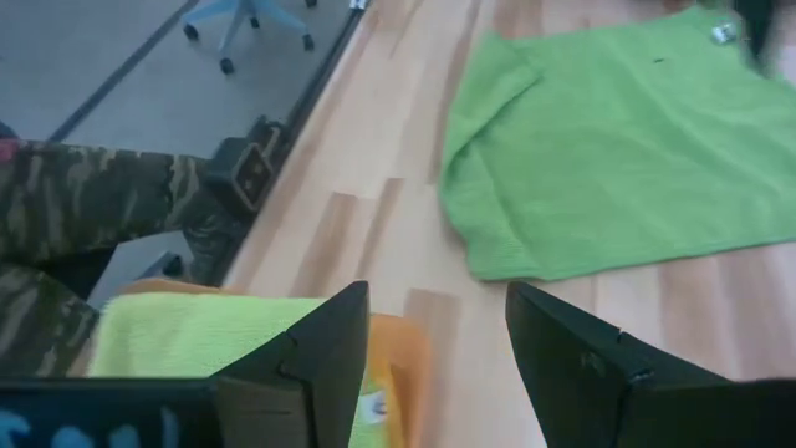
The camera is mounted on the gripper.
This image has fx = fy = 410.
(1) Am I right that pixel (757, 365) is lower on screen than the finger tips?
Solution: Yes.
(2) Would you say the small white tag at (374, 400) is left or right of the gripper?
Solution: Relative to the gripper, the small white tag at (374, 400) is on the left.
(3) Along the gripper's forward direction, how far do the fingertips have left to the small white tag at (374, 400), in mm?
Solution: Along where the gripper points, the separation between its tips and the small white tag at (374, 400) is 68 millimeters.
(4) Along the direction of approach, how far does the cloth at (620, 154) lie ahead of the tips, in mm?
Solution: For the fingertips to be even with the cloth at (620, 154), the arm must advance 267 millimeters.
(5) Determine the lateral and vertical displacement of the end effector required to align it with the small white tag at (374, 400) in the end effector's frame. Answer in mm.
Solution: The in-plane displacement from the gripper axis to the small white tag at (374, 400) amounts to 23 millimeters left and 102 millimeters down.
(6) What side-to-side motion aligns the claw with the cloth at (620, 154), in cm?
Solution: Taken left-right from the claw, the cloth at (620, 154) is located 18.8 centimeters right.
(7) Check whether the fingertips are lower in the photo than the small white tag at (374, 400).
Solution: No.
